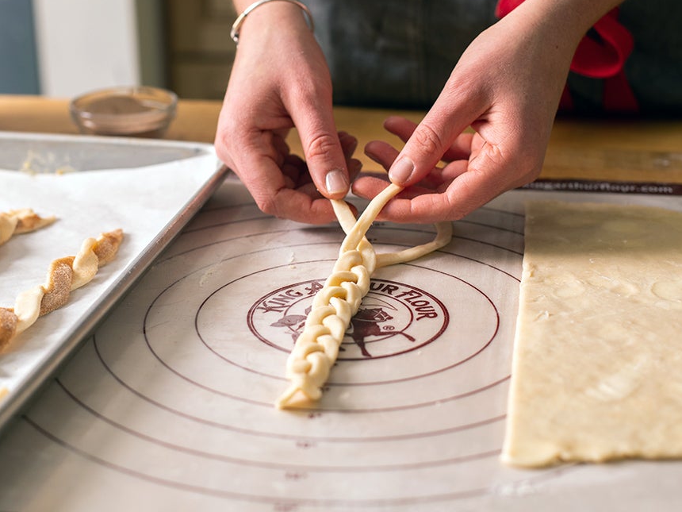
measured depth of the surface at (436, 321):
34 inches
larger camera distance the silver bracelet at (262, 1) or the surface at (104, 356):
The silver bracelet at (262, 1)
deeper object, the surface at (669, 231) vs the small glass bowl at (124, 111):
The small glass bowl at (124, 111)
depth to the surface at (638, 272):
36 inches
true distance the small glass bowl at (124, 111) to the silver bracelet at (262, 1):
8 inches
